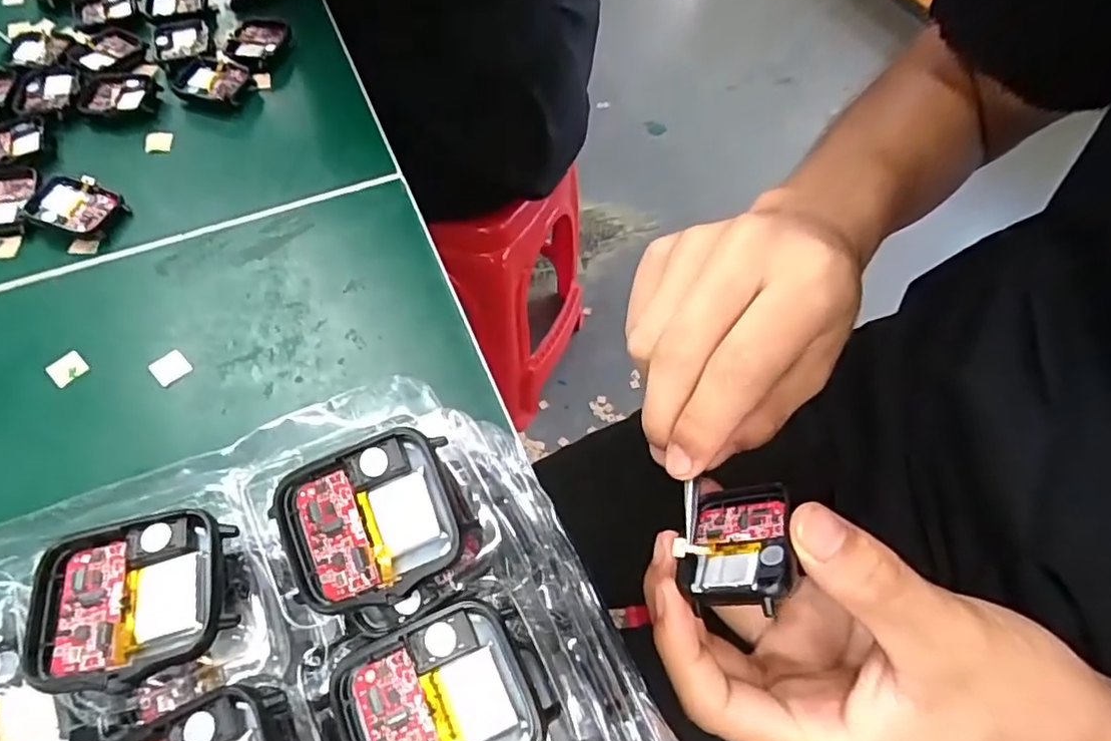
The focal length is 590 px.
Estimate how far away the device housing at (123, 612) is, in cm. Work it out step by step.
Edge pixels: (29, 601), (223, 601)
Actual size ≈ 4.6 cm
Size in the image = 223 - 29 = 194 px
Distance = focal length × actual size / size in the image = 590 × 4.6 / 194 = 14.0 cm
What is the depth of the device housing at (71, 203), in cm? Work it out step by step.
Edge pixels: (36, 193), (116, 219)
Actual size ≈ 4.7 cm
Size in the image = √((116 - 36)² + (219 - 193)²) = 84 px
Distance = focal length × actual size / size in the image = 590 × 4.7 / 84 = 33.0 cm
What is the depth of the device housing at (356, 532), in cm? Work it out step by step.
Edge pixels: (289, 559), (453, 494)
Actual size ≈ 4.4 cm
Size in the image = √((453 - 289)² + (559 - 494)²) = 176 px
Distance = focal length × actual size / size in the image = 590 × 4.4 / 176 = 14.8 cm
